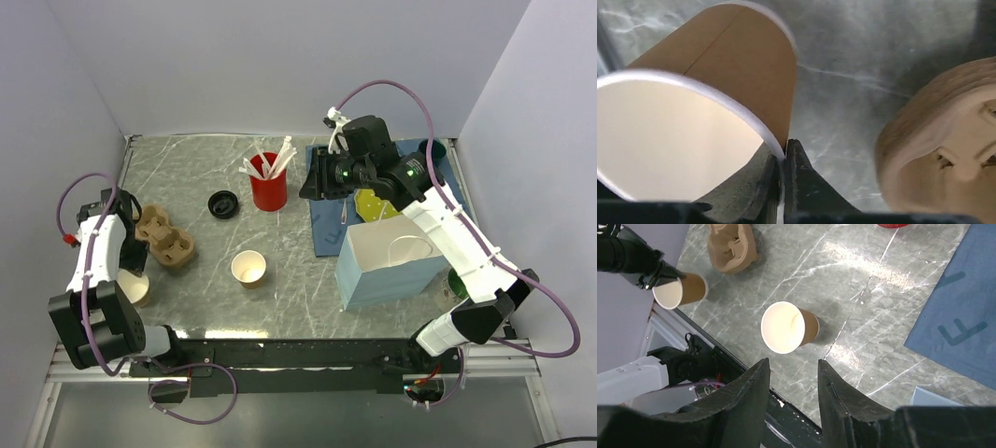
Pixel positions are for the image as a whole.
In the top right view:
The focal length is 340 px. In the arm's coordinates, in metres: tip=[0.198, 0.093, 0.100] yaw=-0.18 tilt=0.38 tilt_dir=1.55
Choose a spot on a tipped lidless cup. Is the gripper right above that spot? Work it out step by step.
Tipped lidless cup: pixel (722, 60)
Going straight down, the gripper lands at: (800, 63)
Gap right in the image ~ -0.023 m
Gap up in the image ~ 0.039 m
Image right, in the arm's axes = (cos(yaw), sin(yaw)) = (cos(-0.18), sin(-0.18)) = (0.984, -0.179)
Image up, in the arm's axes = (-sin(yaw), cos(yaw)) = (0.179, 0.984)
Move = gap right * image right + gap up * image up = -0.023 * (0.984, -0.179) + 0.039 * (0.179, 0.984) = (-0.016, 0.042) m
New position = tip + move = (0.198, 0.093) + (-0.016, 0.042) = (0.182, 0.135) m
Distance to move = sqrt((-0.016)**2 + 0.042**2) = 0.045 m
Lined up (within 0.02 m)? 0.045 >= 0.02, so no
